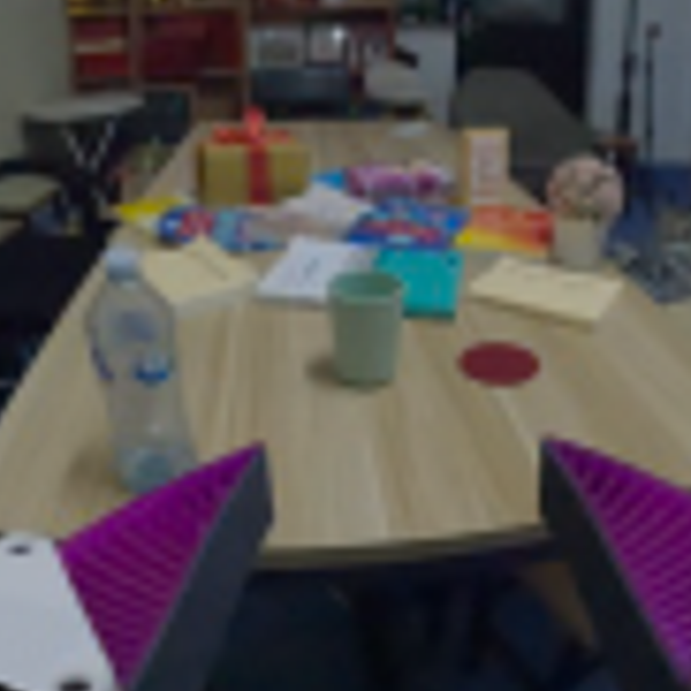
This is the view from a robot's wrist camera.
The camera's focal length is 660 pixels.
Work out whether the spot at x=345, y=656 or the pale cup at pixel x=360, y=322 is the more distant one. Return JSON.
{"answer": "spot at x=345, y=656"}
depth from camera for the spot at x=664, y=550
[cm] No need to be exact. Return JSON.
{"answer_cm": 10}
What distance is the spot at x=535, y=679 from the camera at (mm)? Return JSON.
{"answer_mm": 1095}
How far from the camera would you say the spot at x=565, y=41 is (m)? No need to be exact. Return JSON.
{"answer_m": 3.75}
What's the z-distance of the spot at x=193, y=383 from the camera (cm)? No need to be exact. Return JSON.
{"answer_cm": 73}
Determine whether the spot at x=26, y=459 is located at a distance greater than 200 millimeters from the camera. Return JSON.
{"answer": true}
